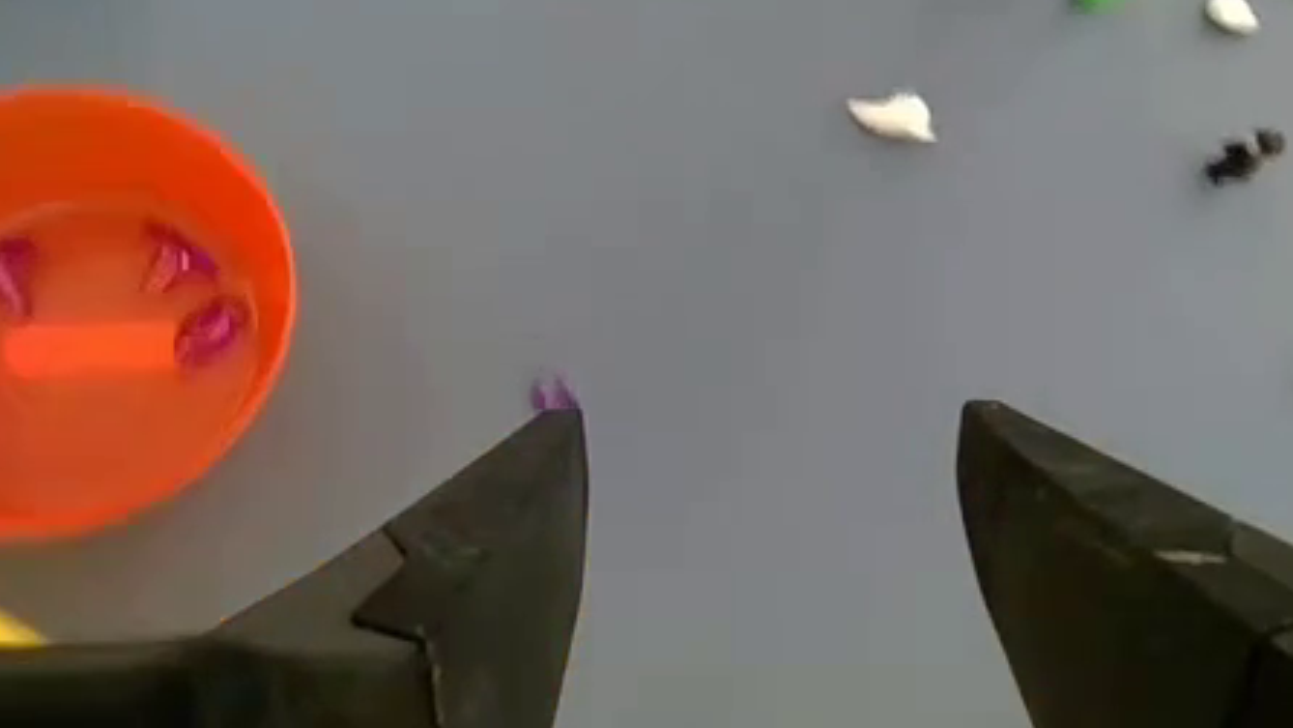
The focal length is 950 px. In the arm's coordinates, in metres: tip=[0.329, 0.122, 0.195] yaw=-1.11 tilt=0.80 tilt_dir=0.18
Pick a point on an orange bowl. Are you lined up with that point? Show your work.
Orange bowl: pixel (24, 305)
Spot straight below the gripper: (536, 612)
Offset right in the picture: about -0.152 m
Offset up in the picture: about 0.079 m
Picture right, in the arm's axes = (cos(yaw), sin(yaw)) = (cos(-1.11), sin(-1.11)) = (0.445, -0.896)
Picture up, in the arm's axes = (-sin(yaw), cos(yaw)) = (0.896, 0.445)
Move = offset right * picture right + offset up * picture up = -0.152 * (0.445, -0.896) + 0.079 * (0.896, 0.445) = (0.003, 0.171) m
New position = tip + move = (0.329, 0.122) + (0.003, 0.171) = (0.332, 0.293) m
Distance to move = sqrt(0.003^2 + 0.171^2) = 0.171 m
Lined up (within 0.02 m)? 0.171 >= 0.02, so no
